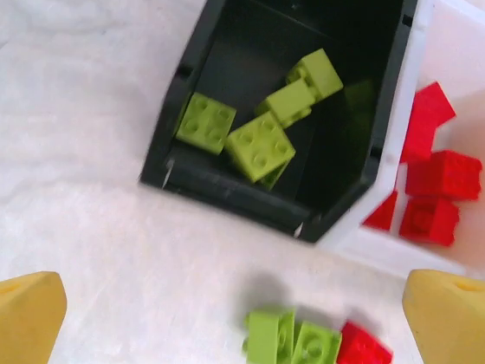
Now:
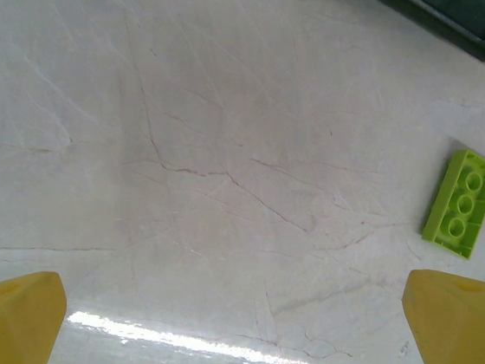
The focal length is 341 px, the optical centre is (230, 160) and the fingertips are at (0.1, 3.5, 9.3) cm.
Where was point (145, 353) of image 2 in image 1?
out of view
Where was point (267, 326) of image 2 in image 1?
out of view
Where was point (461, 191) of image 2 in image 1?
[303, 360]
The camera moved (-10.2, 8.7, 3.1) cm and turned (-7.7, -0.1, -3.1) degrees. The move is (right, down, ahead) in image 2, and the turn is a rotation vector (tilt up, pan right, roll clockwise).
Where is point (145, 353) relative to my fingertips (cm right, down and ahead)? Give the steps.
Match in image 1: out of view, so can't triangulate
Depth ≈ 17.9 cm
Right of the camera = (x - centre x) * depth / focal length = (145 - 230) * 17.9 / 341 = -4.5 cm
Down from the camera = (y - centre y) * depth / focal length = (353 - 160) * 17.9 / 341 = 10.1 cm
Offset = (right, down, depth) - fingertips = (-4.5, 10.1, 17.9) - (0.1, 3.5, 9.3) = (-4.6, 6.6, 8.6) cm
Would closing now pinch that exact spot? no
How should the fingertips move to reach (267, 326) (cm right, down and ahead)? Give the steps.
Match in image 1: out of view, so can't triangulate
Depth ≈ 19.5 cm
Right of the camera = (x - centre x) * depth / focal length = (267 - 230) * 19.5 / 341 = 2.1 cm
Down from the camera = (y - centre y) * depth / focal length = (326 - 160) * 19.5 / 341 = 9.5 cm
Offset = (right, down, depth) - fingertips = (2.1, 9.5, 19.5) - (0.1, 3.5, 9.3) = (2.0, 6.0, 10.2) cm
Would closing now pinch that exact spot? no
